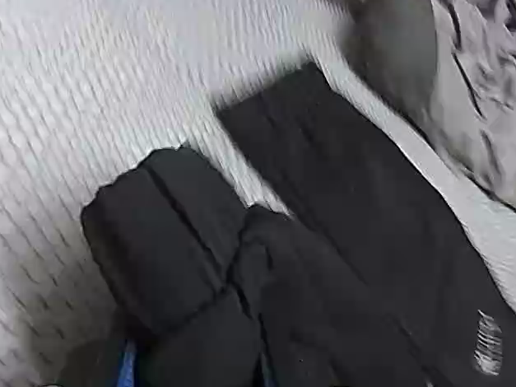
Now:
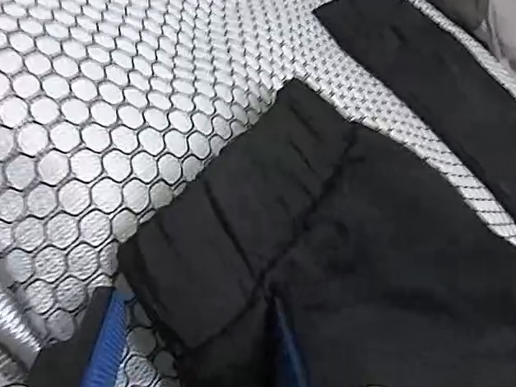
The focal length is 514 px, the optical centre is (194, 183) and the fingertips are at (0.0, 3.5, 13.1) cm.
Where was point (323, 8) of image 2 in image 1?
[229, 108]
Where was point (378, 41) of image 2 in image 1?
[282, 145]
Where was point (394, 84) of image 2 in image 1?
[287, 196]
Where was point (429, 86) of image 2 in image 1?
[330, 197]
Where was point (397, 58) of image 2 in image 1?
[298, 165]
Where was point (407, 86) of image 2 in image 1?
[303, 198]
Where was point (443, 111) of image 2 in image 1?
[341, 226]
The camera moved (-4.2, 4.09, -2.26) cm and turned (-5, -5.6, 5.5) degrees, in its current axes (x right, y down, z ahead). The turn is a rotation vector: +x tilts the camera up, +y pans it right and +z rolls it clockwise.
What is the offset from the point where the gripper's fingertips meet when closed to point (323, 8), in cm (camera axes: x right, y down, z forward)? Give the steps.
In image 1: (229, 108)
Lens distortion: too large to triangulate
Estimated depth ≈ 32.7 cm
Right of the camera ≈ 8.8 cm
Down from the camera ≈ -11.9 cm
From the fingertips = (right, down, depth) - fingertips = (8.8, -11.9, 32.7) - (0.0, 3.5, 13.1) = (8.8, -15.4, 19.6) cm
If I closed now, would that point be between the fingertips? no
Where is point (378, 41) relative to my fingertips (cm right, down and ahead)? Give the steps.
In image 1: (282, 145)
Lens distortion: too large to triangulate
Estimated depth ≈ 32.7 cm
Right of the camera ≈ 12.6 cm
Down from the camera ≈ -9.7 cm
From the fingertips = (right, down, depth) - fingertips = (12.6, -9.7, 32.7) - (0.0, 3.5, 13.1) = (12.6, -13.2, 19.6) cm
If I closed now, would that point be between the fingertips? no
